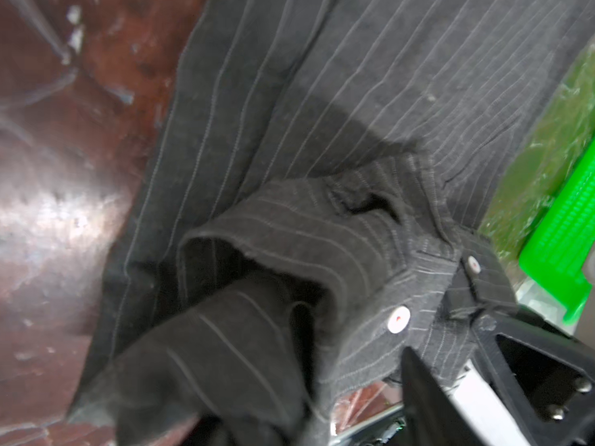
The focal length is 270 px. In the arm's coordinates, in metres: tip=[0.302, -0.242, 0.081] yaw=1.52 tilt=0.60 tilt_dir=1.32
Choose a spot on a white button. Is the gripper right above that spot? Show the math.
White button: at (400, 316)
Going straight down, the gripper lands at: (330, 364)
Gap right in the image ≈ 0.040 m
Gap up in the image ≈ -0.009 m, after correcting for the viewing angle (in raw pixels, the point is above the landing spot)
Image right, in the arm's axes = (cos(yaw), sin(yaw)) = (cos(1.52), sin(1.52)) = (0.051, 0.999)
Image up, in the arm's axes = (-sin(yaw), cos(yaw)) = (-0.999, 0.051)
Move = gap right × image right + gap up × image up = 0.040 × (0.051, 0.999) + (-0.009) × (-0.999, 0.051) = (0.011, 0.040) m
Goal = tip + move = (0.302, -0.242) + (0.011, 0.040) = (0.313, -0.202) m
Length of the move = √(0.011² + 0.040²) = 0.041 m
Lined up (within 0.02 m)? 0.041 ≥ 0.02, so no
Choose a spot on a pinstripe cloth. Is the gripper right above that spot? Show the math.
Pinstripe cloth: at (343, 67)
Going straight down, the gripper lands at: (330, 364)
Gap right in the image ≈ 0.042 m
Gap up in the image ≈ 0.079 m
Image right, in the arm's axes = (cos(yaw), sin(yaw)) = (cos(1.52), sin(1.52)) = (0.051, 0.999)
Image up, in the arm's axes = (-sin(yaw), cos(yaw)) = (-0.999, 0.051)
Move = gap right × image right + gap up × image up = 0.042 × (0.051, 0.999) + 0.079 × (-0.999, 0.051) = (-0.077, 0.046) m
Goal = tip + move = (0.302, -0.242) + (-0.077, 0.046) = (0.225, -0.196) m
Length of the move = √((-0.077)² + 0.046²) = 0.090 m
Lined up (within 0.02 m)? 0.090 ≥ 0.02, so no
